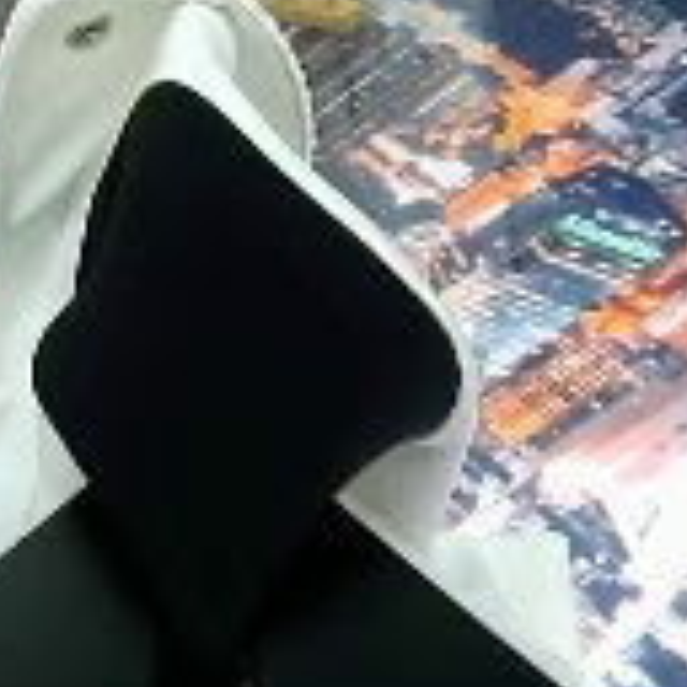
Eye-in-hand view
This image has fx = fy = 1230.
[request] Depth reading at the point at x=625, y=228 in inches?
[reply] about 26.7 inches
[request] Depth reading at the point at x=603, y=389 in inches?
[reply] about 23.5 inches
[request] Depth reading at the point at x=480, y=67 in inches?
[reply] about 32.2 inches
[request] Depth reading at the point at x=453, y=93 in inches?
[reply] about 31.5 inches
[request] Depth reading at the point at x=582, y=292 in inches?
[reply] about 25.4 inches
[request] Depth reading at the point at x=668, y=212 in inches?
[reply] about 26.9 inches
